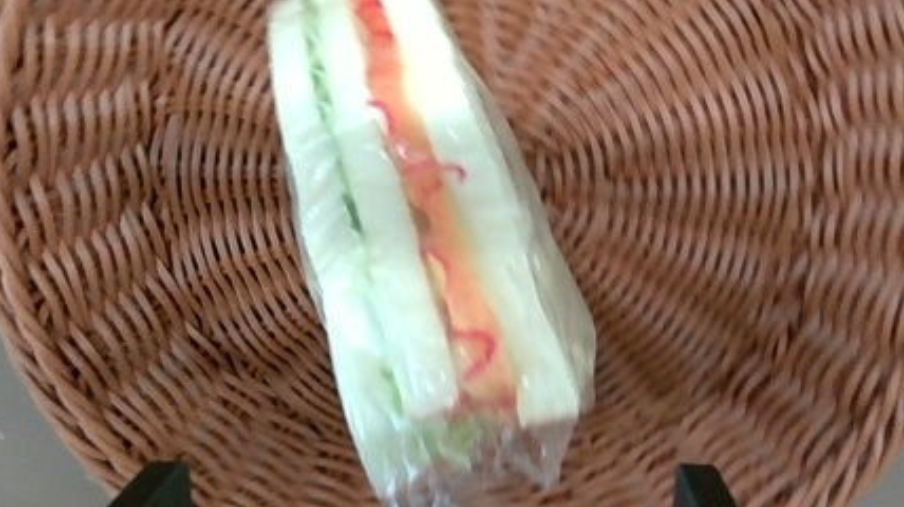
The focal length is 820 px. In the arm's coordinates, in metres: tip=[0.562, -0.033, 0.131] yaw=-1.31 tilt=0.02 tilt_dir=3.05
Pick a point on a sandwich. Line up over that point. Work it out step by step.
Sandwich: pixel (427, 248)
Spot straight below the gripper: (439, 476)
Gap right in the image ≈ -0.002 m
Gap up in the image ≈ 0.042 m
Image right, in the arm's axes = (cos(yaw), sin(yaw)) = (cos(-1.31), sin(-1.31)) = (0.258, -0.966)
Image up, in the arm's axes = (-sin(yaw), cos(yaw)) = (0.966, 0.258)
Move = gap right · image right + gap up · image up = -0.002 · (0.258, -0.966) + 0.042 · (0.966, 0.258) = (0.040, 0.013) m
Target = tip + move = (0.562, -0.033) + (0.040, 0.013) = (0.602, -0.020) m
Distance to move = √(0.040² + 0.013²) = 0.042 m
Lined up before moving (within 0.02 m)? 0.042 ≥ 0.02, so no
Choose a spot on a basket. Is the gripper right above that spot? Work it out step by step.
Basket: pixel (814, 119)
Spot straight below the gripper: (439, 476)
Gap right in the image ≈ 0.113 m
Gap up in the image ≈ 0.062 m
Image right, in the arm's axes = (cos(yaw), sin(yaw)) = (cos(-1.31), sin(-1.31)) = (0.258, -0.966)
Image up, in the arm's axes = (-sin(yaw), cos(yaw)) = (0.966, 0.258)
Move = gap right · image right + gap up · image up = 0.113 · (0.258, -0.966) + 0.062 · (0.966, 0.258) = (0.089, -0.093) m
Target = tip + move = (0.562, -0.033) + (0.089, -0.093) = (0.651, -0.126) m
Distance to move = √(0.089² + (-0.093)²) = 0.129 m
Lined up (within 0.02 m)? 0.129 ≥ 0.02, so no
